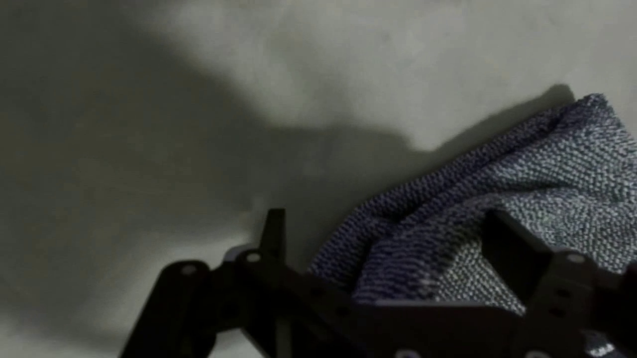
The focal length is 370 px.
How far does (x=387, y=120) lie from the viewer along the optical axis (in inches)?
7.77

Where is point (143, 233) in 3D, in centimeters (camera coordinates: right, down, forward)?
(-8.8, 2.7, 18.3)

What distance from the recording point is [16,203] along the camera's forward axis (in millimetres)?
171

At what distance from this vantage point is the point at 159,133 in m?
0.18

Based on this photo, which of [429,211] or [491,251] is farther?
[429,211]

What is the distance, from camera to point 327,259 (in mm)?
175

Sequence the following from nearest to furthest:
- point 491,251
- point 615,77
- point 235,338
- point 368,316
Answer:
point 368,316, point 491,251, point 235,338, point 615,77

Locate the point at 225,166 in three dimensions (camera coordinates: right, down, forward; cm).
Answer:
(-4.8, -0.7, 18.5)

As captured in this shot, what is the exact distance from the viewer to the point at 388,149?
200 mm

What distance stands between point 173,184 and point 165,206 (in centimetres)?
1.2

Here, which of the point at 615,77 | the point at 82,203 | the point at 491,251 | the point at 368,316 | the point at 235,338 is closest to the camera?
the point at 368,316

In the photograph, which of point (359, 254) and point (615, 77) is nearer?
point (359, 254)

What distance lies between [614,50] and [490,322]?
0.717ft

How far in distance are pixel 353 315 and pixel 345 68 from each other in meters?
0.14

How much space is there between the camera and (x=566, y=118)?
19.7 cm

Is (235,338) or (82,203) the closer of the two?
(82,203)

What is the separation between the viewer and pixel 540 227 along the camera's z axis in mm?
180

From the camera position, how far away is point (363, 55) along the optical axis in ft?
0.62

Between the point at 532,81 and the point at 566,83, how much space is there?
0.075 ft

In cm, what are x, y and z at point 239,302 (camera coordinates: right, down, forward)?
(-2.5, 3.8, 11.4)

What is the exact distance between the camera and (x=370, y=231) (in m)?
0.18

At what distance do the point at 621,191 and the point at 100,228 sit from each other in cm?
26.6

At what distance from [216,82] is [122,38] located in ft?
0.15
